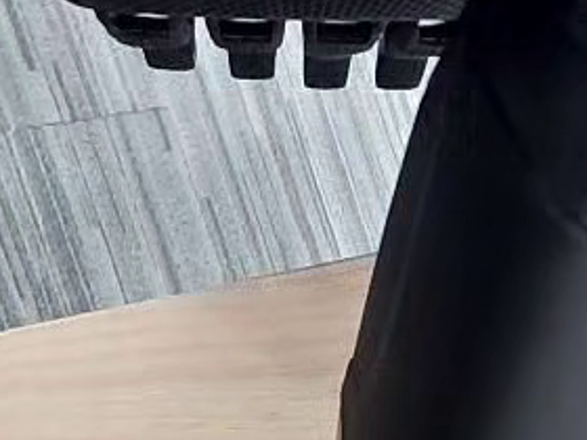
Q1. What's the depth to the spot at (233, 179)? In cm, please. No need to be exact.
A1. 104 centimeters

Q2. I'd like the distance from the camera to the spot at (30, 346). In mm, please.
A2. 263 millimeters

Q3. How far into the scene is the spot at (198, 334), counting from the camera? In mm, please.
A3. 203 millimeters

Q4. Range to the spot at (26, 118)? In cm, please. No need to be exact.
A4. 79 centimeters

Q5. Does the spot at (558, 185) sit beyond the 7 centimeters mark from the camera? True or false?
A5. false

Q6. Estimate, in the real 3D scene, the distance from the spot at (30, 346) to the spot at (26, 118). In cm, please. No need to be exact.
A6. 60 centimeters

